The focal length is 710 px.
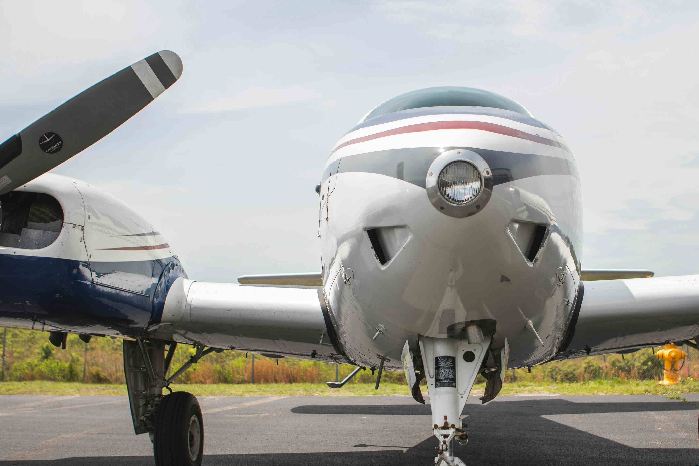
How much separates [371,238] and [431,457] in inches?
246

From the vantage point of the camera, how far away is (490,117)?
394 cm

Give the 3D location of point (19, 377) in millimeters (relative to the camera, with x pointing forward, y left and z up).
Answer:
(25847, 10951, -4853)

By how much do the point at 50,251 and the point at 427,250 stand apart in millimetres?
3910

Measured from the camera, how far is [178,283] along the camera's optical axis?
285 inches

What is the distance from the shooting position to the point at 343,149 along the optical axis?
172 inches

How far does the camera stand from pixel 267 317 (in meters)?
6.77

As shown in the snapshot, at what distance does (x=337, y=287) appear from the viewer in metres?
4.83

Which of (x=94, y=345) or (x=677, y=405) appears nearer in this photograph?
(x=677, y=405)

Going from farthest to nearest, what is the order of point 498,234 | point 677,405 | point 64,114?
point 677,405
point 64,114
point 498,234

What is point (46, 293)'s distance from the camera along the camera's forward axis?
6.45 metres

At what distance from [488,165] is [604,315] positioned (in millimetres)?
3315

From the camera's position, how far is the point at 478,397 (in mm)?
15991

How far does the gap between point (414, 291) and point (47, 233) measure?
3.78 m

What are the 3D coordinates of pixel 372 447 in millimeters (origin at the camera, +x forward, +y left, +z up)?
(10152, -364, -3045)

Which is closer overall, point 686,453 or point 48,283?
point 48,283

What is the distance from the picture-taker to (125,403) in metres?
17.7

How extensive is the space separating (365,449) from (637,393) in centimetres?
1172

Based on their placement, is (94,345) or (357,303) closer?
(357,303)

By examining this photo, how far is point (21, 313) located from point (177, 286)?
131 centimetres

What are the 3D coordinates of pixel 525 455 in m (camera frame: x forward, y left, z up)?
(9.12, -2.33, -2.93)

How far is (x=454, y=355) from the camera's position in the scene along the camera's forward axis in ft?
15.5

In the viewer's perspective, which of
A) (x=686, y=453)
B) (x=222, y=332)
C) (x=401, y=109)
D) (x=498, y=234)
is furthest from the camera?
(x=686, y=453)
